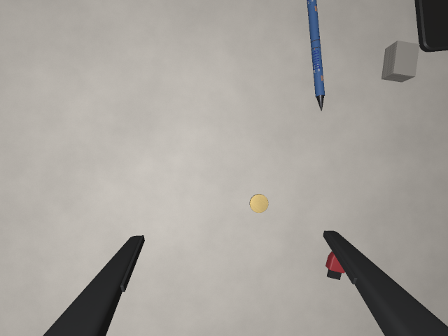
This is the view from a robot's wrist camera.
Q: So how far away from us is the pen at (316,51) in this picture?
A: 0.243 meters
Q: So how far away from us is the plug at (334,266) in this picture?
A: 0.246 meters
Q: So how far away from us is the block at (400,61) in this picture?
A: 0.240 meters
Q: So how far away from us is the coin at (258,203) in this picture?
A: 0.249 meters
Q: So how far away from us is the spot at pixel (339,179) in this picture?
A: 0.256 meters
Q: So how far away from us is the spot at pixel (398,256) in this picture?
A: 0.261 meters
